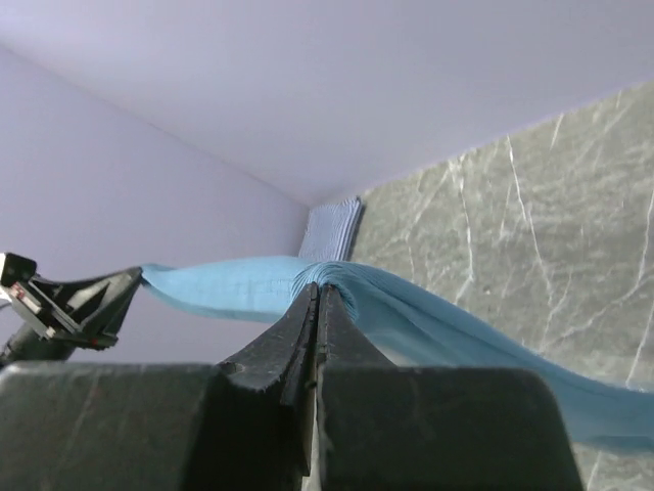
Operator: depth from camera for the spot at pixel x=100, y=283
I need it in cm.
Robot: Approx. 42.7 centimeters.
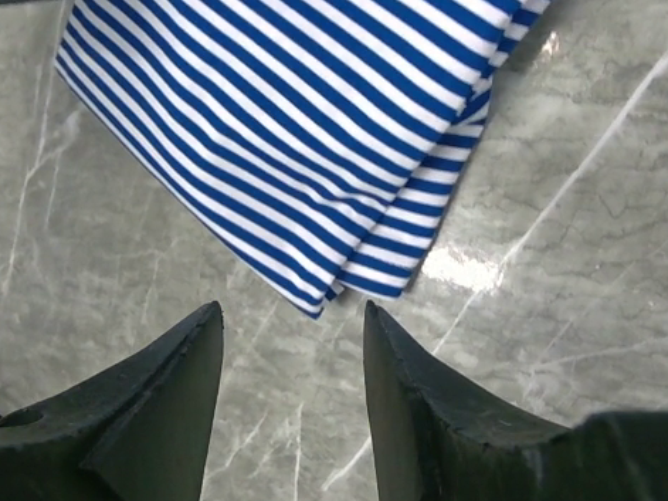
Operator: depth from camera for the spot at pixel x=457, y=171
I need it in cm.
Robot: Approx. 22.0 centimeters.
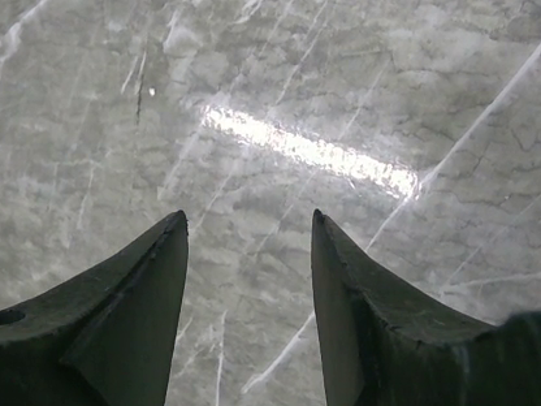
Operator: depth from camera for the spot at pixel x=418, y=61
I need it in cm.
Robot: Approx. 19.9 centimeters.
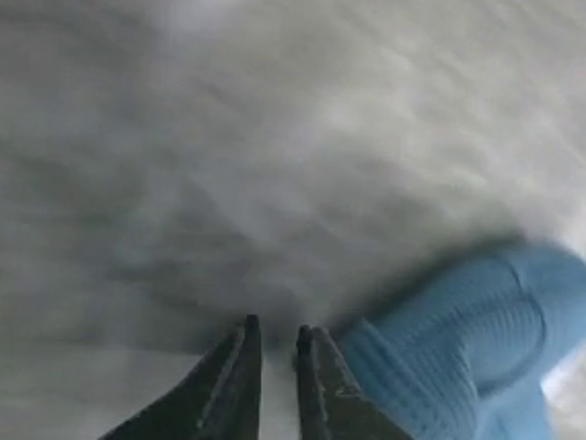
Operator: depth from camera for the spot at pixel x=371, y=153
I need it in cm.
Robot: Approx. 14.4 centimeters.
